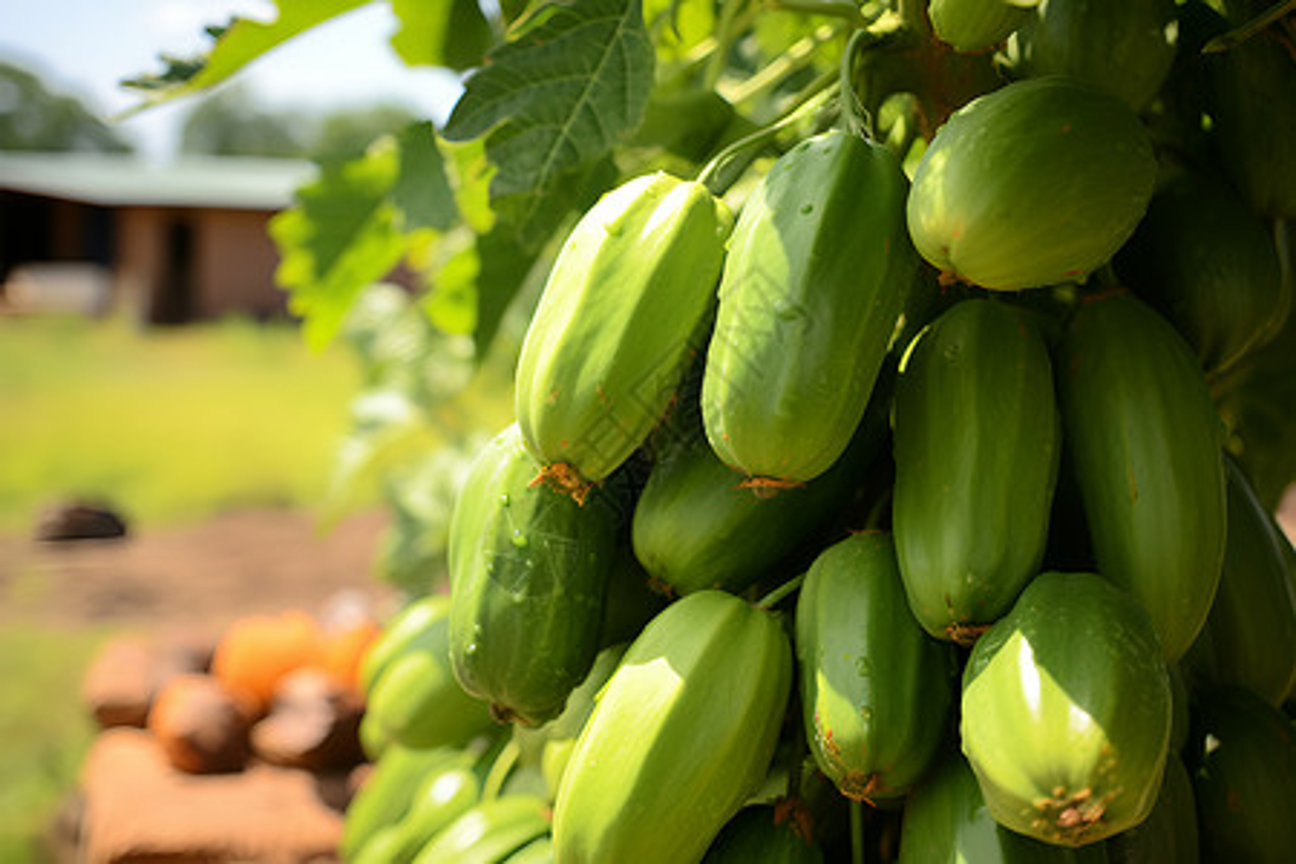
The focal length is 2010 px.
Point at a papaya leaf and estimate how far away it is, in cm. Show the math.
Position in the image: (361, 226)
Edges: (292, 309), (433, 136)
Span in pixels = √((433 - 292)² + (309 - 136)²) = 223 px
True span ≈ 15.9 cm
Distance from the camera = focal length · true span / span in pixels = 2010 · 15.9 / 223 = 143.3 cm
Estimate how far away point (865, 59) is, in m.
1.09
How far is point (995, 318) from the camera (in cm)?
100.4
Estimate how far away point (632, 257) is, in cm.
99.8
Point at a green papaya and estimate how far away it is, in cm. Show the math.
Position in the image: (1144, 459)
Edges: (1110, 292), (1182, 655)
Span in pixels = √((1182 - 1110)² + (655 - 292)²) = 370 px
True span ≈ 18.2 cm
Distance from the camera = focal length · true span / span in pixels = 2010 · 18.2 / 370 = 98.9 cm
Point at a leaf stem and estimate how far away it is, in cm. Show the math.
Position in the image: (848, 90)
Edges: (851, 36), (856, 133)
Span in pixels = √((856 - 851)² + (133 - 36)²) = 97 px
True span ≈ 5.1 cm
Distance from the camera = focal length · true span / span in pixels = 2010 · 5.1 / 97 = 105.7 cm
